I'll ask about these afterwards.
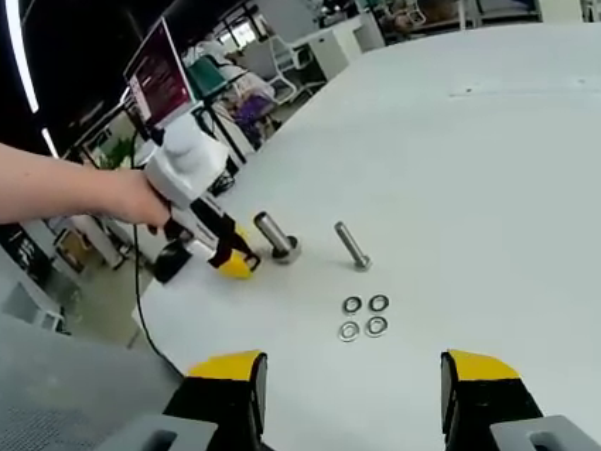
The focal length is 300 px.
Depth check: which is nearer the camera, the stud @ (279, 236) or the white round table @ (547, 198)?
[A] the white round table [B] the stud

[A] the white round table

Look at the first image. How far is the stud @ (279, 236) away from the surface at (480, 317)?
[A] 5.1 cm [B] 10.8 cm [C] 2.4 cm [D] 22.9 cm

[D] 22.9 cm

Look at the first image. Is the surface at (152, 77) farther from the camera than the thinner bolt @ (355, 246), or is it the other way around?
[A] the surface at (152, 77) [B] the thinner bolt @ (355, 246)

[A] the surface at (152, 77)

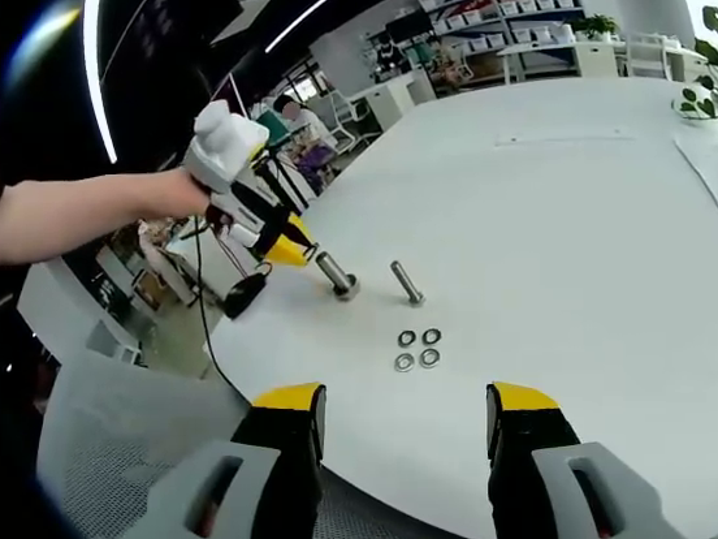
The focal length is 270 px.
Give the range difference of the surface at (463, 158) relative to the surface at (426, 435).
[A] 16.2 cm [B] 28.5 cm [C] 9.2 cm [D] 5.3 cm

[B] 28.5 cm

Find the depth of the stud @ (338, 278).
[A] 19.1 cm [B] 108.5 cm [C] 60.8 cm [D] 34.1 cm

[D] 34.1 cm

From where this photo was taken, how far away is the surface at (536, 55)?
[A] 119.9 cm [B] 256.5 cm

[B] 256.5 cm

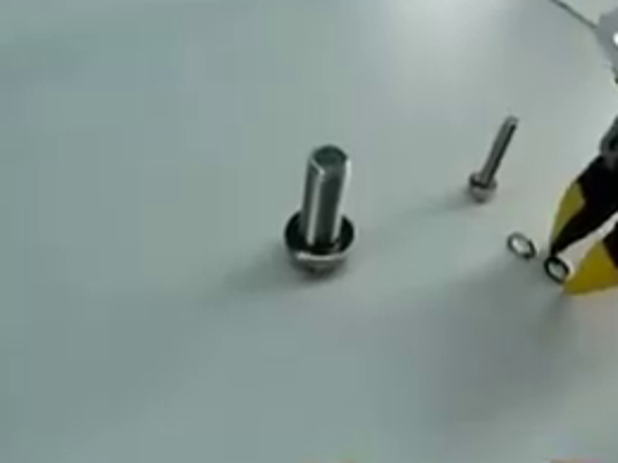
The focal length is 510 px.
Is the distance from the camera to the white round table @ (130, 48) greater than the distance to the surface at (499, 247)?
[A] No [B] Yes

[B] Yes

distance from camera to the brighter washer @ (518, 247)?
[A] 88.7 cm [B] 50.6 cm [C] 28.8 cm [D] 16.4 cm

[C] 28.8 cm

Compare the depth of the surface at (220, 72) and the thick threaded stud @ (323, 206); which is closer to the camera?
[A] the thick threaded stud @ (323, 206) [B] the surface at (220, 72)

[A] the thick threaded stud @ (323, 206)

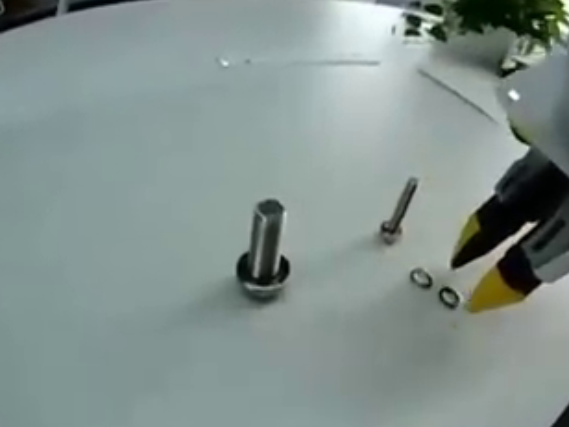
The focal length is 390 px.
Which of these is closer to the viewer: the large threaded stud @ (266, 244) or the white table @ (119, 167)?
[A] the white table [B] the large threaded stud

[B] the large threaded stud

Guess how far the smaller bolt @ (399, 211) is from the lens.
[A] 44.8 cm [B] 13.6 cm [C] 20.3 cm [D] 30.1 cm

[D] 30.1 cm

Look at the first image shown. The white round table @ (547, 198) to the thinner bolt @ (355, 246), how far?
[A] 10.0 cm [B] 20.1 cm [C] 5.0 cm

[B] 20.1 cm

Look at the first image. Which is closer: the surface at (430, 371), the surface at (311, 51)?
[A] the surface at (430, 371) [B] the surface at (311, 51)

[A] the surface at (430, 371)

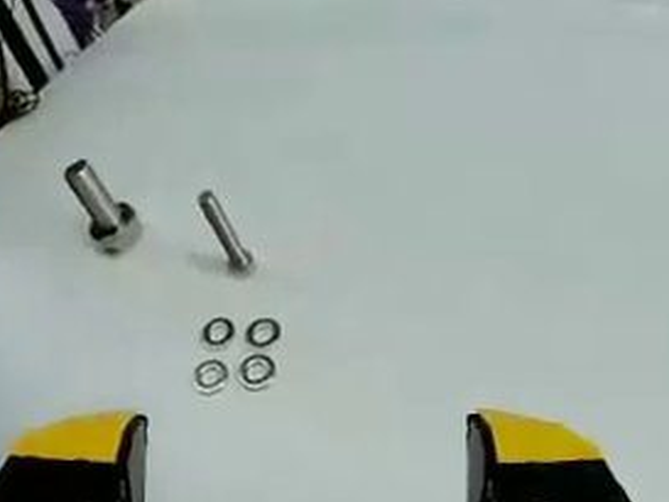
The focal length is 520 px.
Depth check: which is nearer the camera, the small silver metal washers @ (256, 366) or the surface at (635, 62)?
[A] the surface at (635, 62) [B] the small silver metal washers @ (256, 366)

[B] the small silver metal washers @ (256, 366)

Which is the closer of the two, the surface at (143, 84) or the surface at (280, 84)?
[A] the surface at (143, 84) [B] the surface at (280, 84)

[B] the surface at (280, 84)

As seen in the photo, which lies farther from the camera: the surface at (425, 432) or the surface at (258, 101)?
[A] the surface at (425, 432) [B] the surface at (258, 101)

[B] the surface at (258, 101)

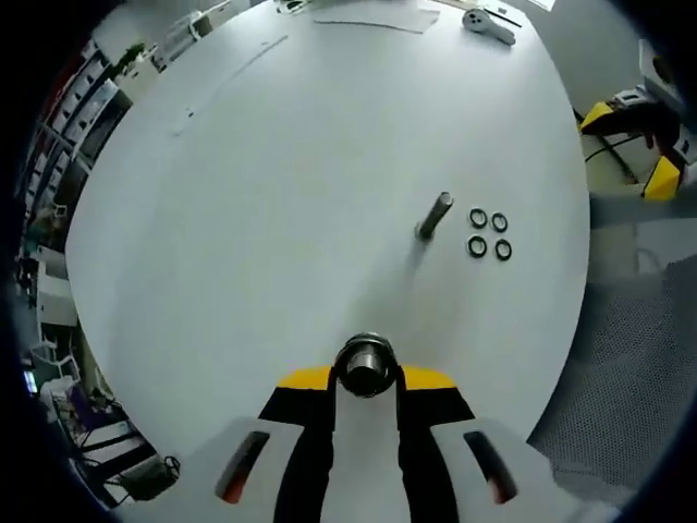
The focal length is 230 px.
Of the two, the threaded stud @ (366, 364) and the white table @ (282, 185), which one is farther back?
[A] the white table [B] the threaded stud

[A] the white table

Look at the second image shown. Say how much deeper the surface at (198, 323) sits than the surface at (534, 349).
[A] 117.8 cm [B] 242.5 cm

[B] 242.5 cm

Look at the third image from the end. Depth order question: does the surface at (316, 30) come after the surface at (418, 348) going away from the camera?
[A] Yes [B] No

[A] Yes

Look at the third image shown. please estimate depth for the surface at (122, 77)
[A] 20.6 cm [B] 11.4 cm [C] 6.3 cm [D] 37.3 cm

[D] 37.3 cm

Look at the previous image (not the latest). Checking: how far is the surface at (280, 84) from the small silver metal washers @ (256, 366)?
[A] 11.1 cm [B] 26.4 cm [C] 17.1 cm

[B] 26.4 cm

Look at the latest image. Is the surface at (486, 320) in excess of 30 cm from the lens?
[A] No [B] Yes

[A] No

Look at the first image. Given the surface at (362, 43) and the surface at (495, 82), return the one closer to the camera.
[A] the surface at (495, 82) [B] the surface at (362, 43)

[A] the surface at (495, 82)

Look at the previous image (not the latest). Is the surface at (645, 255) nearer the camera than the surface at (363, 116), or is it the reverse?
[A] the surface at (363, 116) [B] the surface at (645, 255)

[B] the surface at (645, 255)

